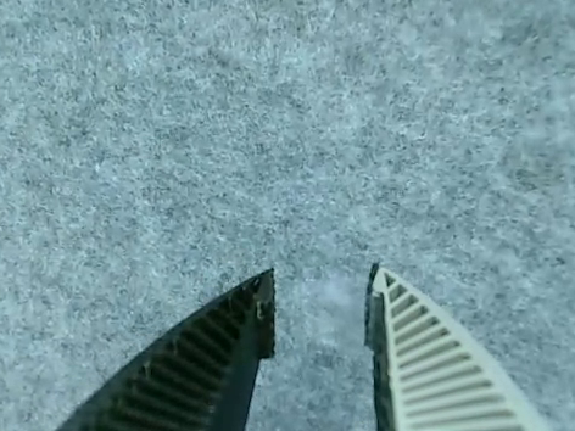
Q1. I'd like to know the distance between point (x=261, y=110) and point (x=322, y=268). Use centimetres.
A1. Approximately 4.6 cm

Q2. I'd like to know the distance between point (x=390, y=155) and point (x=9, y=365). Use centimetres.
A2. Approximately 13.7 cm

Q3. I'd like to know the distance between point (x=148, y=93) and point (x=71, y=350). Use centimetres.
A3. Approximately 8.2 cm

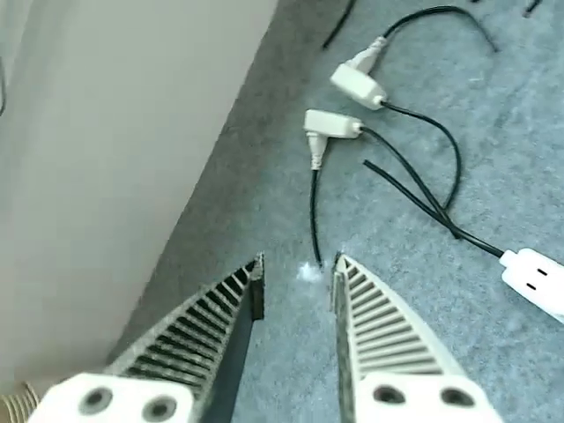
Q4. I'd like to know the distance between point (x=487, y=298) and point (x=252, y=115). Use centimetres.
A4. Approximately 31.8 cm

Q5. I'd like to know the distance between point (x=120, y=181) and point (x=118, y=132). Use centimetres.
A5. Approximately 6.2 cm

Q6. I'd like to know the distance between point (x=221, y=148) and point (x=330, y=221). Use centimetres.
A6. Approximately 19.5 cm

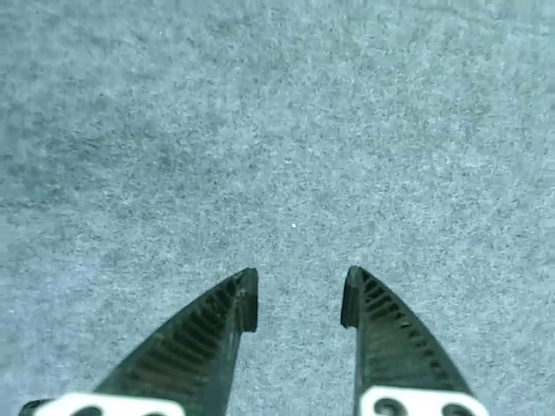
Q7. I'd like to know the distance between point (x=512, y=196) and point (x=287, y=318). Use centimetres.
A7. Approximately 16.1 cm

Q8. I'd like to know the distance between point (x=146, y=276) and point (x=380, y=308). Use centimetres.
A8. Approximately 13.4 cm

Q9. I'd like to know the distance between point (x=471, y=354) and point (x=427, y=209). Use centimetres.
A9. Approximately 9.9 cm

